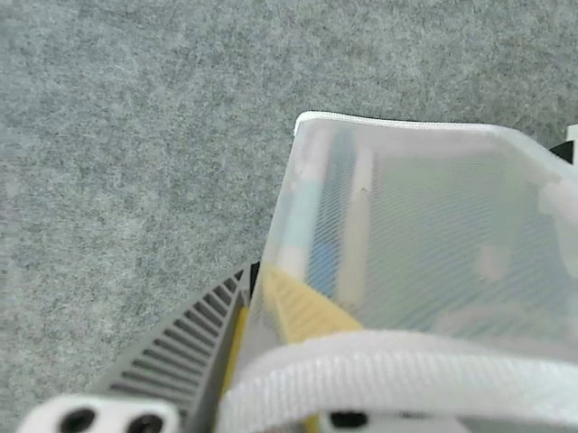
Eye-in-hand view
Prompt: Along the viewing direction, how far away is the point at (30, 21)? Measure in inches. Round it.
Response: 9

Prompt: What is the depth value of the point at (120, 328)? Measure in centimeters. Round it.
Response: 25

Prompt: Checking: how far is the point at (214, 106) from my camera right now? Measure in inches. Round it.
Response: 10

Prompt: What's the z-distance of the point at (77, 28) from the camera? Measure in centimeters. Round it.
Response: 23

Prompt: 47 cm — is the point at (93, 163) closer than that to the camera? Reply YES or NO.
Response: YES

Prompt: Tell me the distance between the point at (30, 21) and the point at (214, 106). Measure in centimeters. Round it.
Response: 11

